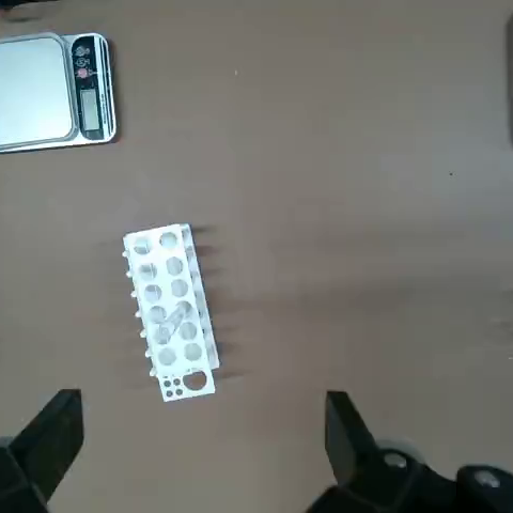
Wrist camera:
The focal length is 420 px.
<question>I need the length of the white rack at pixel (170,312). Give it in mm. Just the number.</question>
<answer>225</answer>
